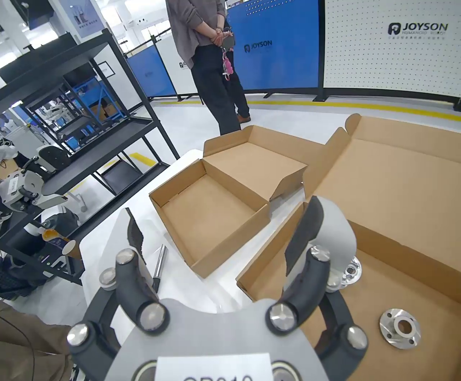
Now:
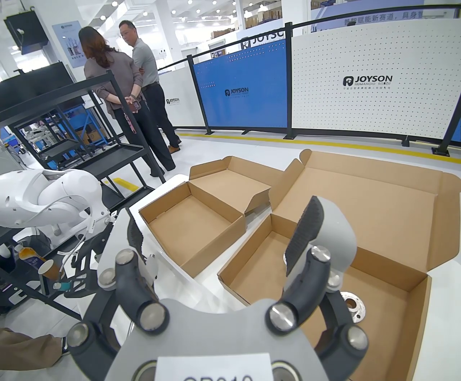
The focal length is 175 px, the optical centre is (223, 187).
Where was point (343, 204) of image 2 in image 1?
[406, 193]
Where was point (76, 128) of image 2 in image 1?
[91, 103]
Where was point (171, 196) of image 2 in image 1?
[184, 176]
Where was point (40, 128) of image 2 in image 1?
[57, 105]
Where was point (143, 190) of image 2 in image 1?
[159, 167]
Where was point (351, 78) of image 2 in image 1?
[398, 25]
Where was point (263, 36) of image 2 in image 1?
out of view
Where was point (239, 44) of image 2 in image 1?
out of view
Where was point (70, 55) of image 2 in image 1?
[77, 23]
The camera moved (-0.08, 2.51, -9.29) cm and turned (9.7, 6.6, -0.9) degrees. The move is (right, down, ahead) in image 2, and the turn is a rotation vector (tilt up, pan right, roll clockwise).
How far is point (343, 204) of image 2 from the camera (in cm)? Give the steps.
In image 1: (406, 193)
Lens distortion: too large to triangulate
Depth ~ 40.2 cm
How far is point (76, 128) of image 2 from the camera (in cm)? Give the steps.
In image 1: (91, 103)
Lens distortion: too large to triangulate
Depth ~ 216.5 cm
